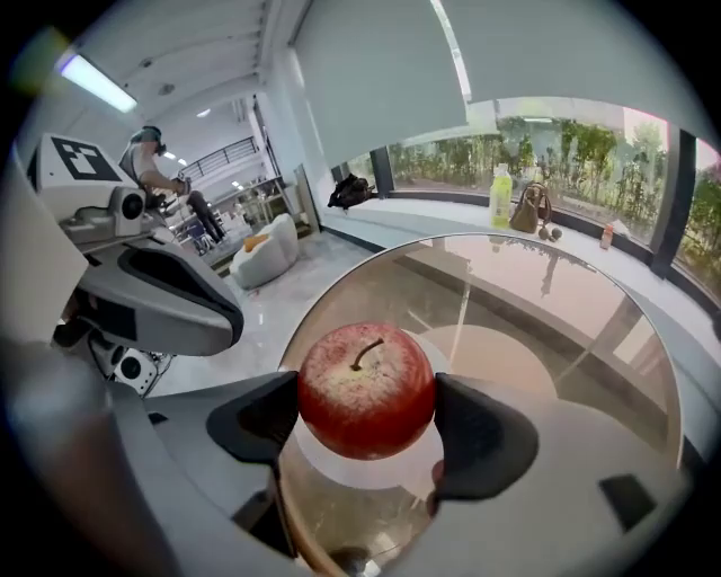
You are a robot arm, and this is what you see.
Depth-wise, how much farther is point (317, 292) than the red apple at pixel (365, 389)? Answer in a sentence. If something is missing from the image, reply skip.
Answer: It's 117.2 centimeters farther away.
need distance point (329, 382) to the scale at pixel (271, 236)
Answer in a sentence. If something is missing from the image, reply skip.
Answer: skip
